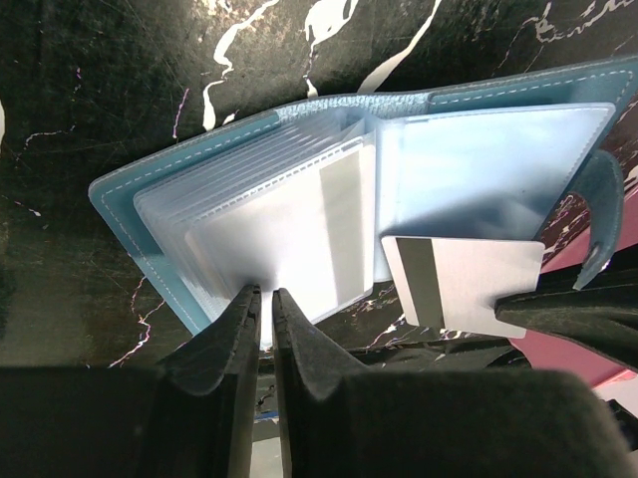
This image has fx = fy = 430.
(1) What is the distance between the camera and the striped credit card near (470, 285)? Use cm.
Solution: roughly 18.6 cm
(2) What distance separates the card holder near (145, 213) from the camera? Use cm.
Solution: roughly 11.3 cm
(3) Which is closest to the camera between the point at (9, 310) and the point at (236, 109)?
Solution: the point at (236, 109)
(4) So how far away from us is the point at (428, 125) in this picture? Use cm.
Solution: roughly 12.8 cm
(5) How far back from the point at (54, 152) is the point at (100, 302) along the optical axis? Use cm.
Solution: roughly 5.2 cm
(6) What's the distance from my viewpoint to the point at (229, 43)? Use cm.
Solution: roughly 10.3 cm
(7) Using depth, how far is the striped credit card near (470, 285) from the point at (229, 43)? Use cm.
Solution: roughly 13.5 cm
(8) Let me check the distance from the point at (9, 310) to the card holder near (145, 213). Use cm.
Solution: roughly 7.4 cm
